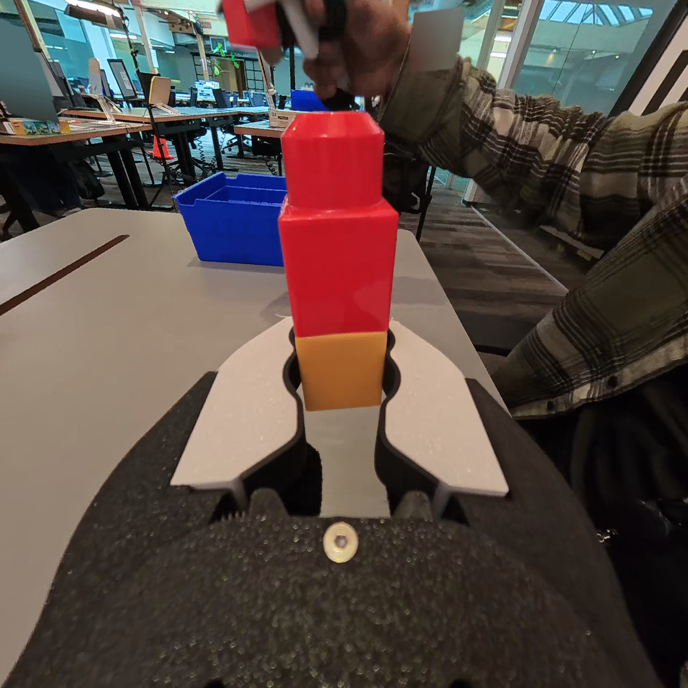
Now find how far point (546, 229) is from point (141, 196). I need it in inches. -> 164.4 inches
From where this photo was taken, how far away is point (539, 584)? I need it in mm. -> 45 millimeters
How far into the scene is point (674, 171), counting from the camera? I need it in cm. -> 28.4 centimeters
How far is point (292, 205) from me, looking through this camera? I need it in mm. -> 76 millimeters
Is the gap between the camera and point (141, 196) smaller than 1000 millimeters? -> No
